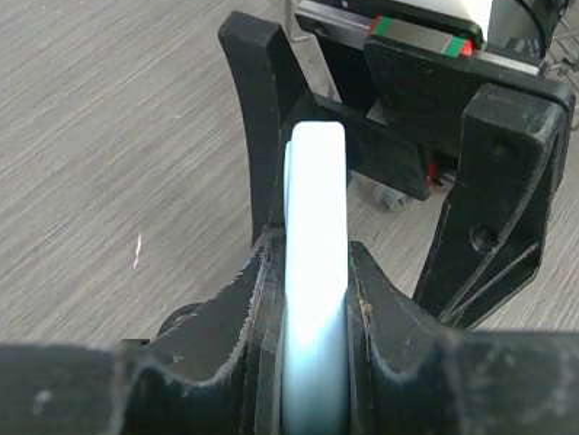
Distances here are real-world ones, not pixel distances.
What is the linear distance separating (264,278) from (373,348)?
0.038 m

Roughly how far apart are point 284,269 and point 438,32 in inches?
3.23

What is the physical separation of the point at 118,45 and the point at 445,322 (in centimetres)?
38.9

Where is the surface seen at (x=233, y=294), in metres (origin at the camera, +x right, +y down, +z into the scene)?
(-0.010, 0.014, 0.103)

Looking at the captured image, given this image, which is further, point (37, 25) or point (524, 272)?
point (37, 25)

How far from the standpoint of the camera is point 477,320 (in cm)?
21.2

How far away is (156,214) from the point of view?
1.321 ft

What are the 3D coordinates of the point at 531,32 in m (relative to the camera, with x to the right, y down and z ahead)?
(0.082, -0.062, 0.184)

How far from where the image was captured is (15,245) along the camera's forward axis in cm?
39.1

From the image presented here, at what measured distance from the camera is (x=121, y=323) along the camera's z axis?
368 mm

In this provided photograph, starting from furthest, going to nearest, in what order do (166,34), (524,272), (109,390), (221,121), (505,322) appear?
(166,34), (221,121), (505,322), (524,272), (109,390)

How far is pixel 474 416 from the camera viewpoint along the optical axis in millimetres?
35

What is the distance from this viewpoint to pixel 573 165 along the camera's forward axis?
16.77 inches

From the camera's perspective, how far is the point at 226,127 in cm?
43.8

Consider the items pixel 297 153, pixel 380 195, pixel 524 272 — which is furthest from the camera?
pixel 380 195

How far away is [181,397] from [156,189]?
380mm

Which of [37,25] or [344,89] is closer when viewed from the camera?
[344,89]

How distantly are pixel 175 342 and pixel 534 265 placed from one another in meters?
0.165

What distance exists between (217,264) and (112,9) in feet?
0.852

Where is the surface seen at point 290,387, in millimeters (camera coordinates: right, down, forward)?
(0, 29, 100)

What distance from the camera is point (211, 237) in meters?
0.396

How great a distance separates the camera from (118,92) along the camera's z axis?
452 millimetres

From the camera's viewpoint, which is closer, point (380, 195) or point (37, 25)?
point (380, 195)
